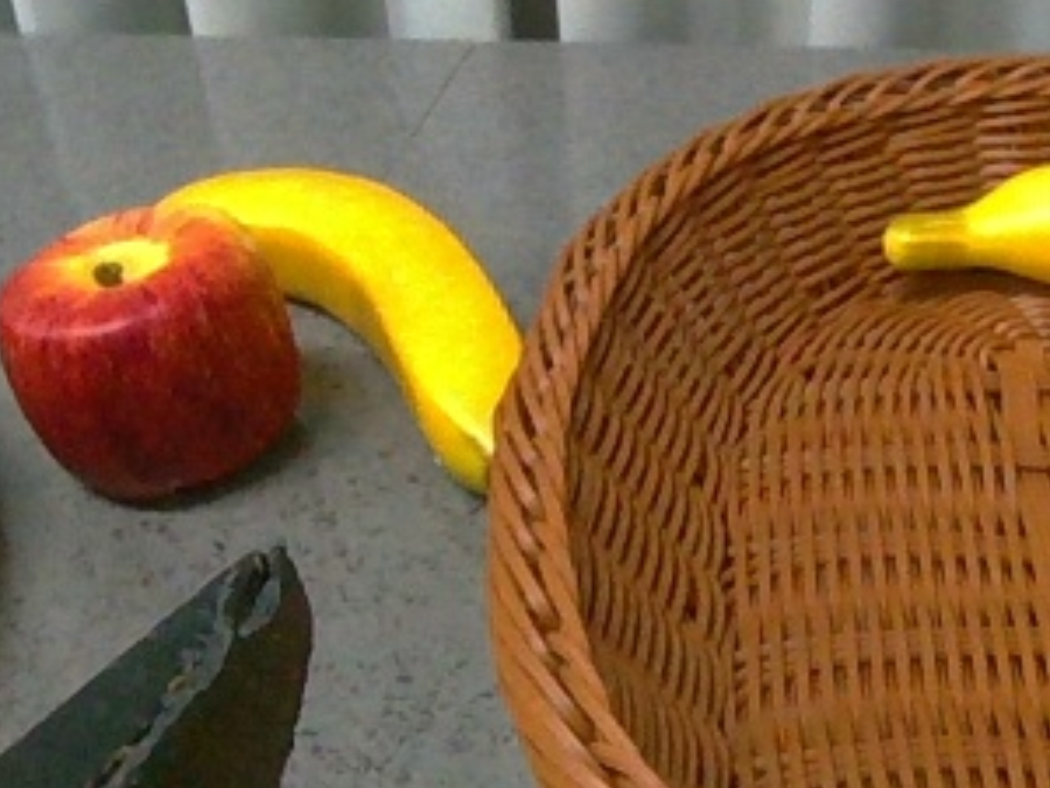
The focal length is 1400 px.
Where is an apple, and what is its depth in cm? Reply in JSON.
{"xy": [141, 334], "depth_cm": 32.2}
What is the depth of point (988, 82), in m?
0.406
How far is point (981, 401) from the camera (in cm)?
36.1
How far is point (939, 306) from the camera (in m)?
0.397
